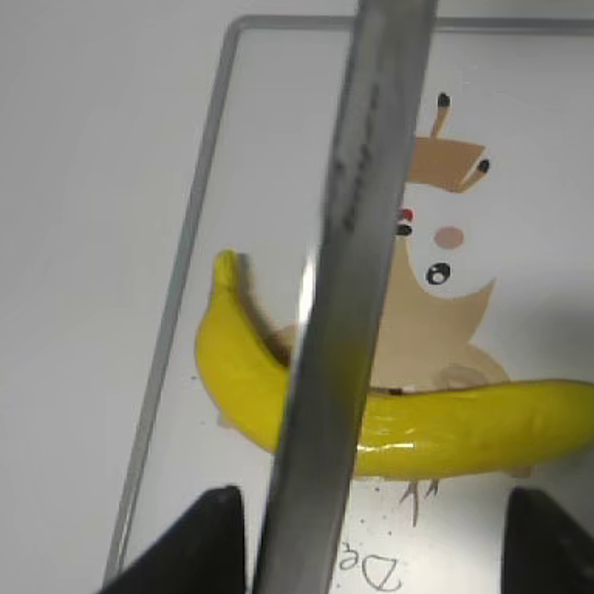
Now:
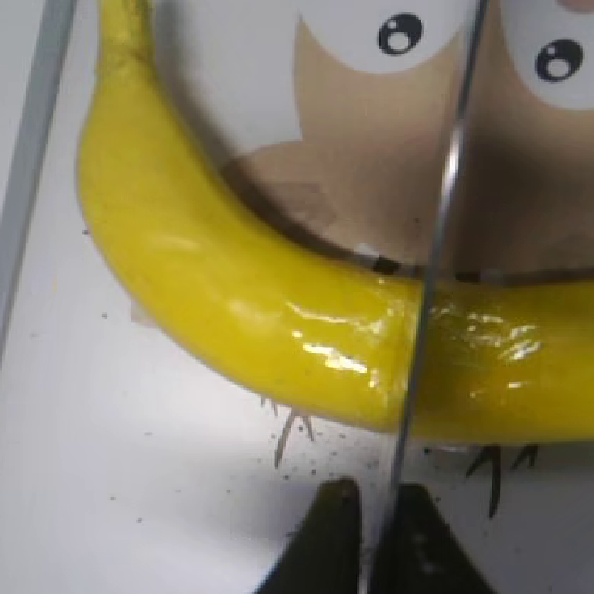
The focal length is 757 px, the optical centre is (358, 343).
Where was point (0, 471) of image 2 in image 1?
[147, 508]
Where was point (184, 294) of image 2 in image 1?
[242, 402]
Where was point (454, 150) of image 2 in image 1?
[386, 323]
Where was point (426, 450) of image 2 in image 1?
[376, 489]
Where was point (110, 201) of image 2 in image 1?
[208, 359]
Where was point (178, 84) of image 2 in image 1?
[244, 296]
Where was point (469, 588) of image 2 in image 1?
on the gripper
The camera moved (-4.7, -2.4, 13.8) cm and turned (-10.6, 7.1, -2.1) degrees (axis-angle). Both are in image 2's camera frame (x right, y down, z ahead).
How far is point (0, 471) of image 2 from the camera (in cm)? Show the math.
Match in image 1: (147, 508)
Lens distortion: small
With the camera's turn undone = (147, 508) rotated by (10.6, -7.1, 2.1) degrees = (44, 360)
Parallax in y = 360 - 471 = -111 px
Pixels from centre = 360 - 343 = 17 px
Depth = (focal length * move down - pixels from centre * move ahead) / parallax = (757 * (-2.4) - 17 * 13.8) / (-111) = (-1816.8 - 234.6) / (-111) = -2051.4 / (-111) = 18.5 cm
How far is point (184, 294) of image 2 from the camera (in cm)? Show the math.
Match in image 1: (242, 402)
Lens distortion: small
With the camera's turn undone = (242, 402) rotated by (10.6, -7.1, 2.1) degrees = (143, 255)
Parallax in x = 143 - 184 = -41 px
Pixels from centre = 143 - 358 = -215 px
Depth = (focal length * move right - pixels from centre * move ahead) / parallax = (757 * (-4.7) - (-215) * 13.8) / (-41) = (-3557.9 - (-2967)) / (-41) = -590.9 / (-41) = 14.4 cm
